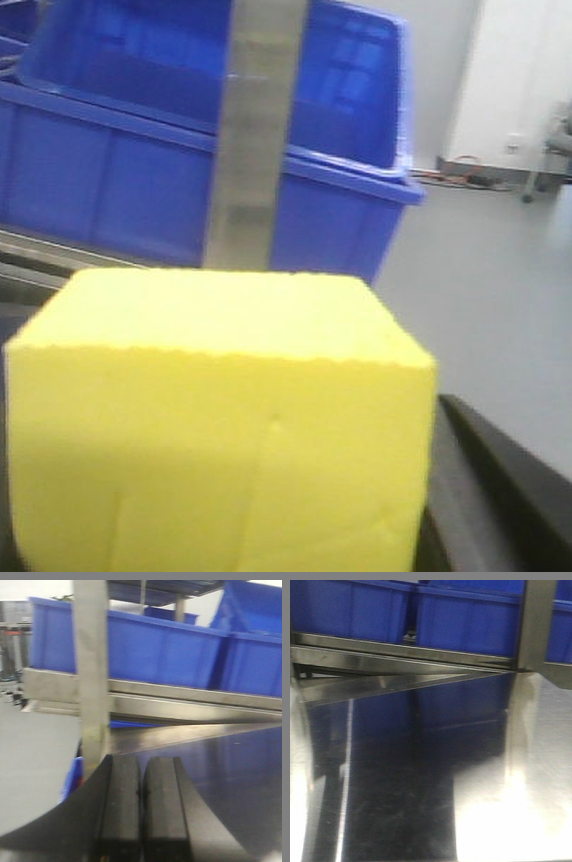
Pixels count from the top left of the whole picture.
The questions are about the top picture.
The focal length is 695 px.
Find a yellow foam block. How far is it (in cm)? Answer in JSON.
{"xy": [215, 447], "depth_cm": 7.9}
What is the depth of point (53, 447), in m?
0.080
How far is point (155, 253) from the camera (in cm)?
74.7
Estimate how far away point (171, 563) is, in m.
0.084
